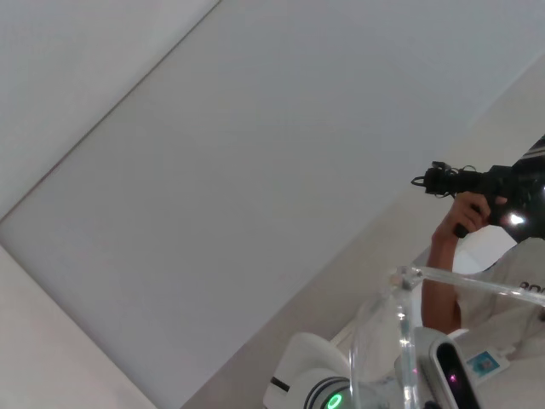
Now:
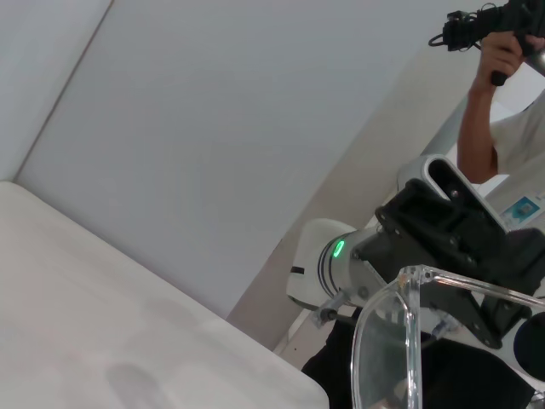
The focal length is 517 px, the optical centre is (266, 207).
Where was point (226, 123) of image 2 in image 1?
[214, 219]
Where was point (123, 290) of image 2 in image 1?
[71, 367]
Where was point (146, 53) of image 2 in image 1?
[154, 139]
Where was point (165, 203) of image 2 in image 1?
[135, 284]
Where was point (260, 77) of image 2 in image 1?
[255, 182]
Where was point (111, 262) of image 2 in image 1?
[65, 334]
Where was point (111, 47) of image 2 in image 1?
[121, 127]
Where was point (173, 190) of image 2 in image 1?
[146, 273]
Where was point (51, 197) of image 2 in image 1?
[22, 256]
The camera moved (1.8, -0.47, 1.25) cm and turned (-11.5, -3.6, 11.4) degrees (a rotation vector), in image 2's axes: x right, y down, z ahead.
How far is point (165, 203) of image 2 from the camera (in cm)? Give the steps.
Same point in image 1: (135, 284)
Lens distortion: small
Corrected for the turn = (135, 284) rotated by (11.5, 3.6, -11.4) degrees = (178, 200)
Disparity in x = 178 − 165 = 13 px
Pixels from centre = 178 − 266 = -88 px
Depth = (focal length × move right − pixels from centre × move ahead) / disparity = (517 × 1.8 − (-88) × 1.25) / 13 = (930.6 − (-110)) / 13 = 1040.6 / 13 = 80.0 cm
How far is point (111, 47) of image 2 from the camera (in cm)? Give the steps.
Same point in image 1: (121, 127)
Lens distortion: small
Corrected for the turn = (121, 127) rotated by (11.5, 3.6, -11.4) degrees = (126, 48)
Disparity in x = 126 − 111 = 15 px
Pixels from centre = 126 − 266 = -140 px
Depth = (focal length × move right − pixels from centre × move ahead) / disparity = (517 × 1.8 − (-140) × 1.25) / 15 = (930.6 − (-175)) / 15 = 1105.6 / 15 = 73.7 cm
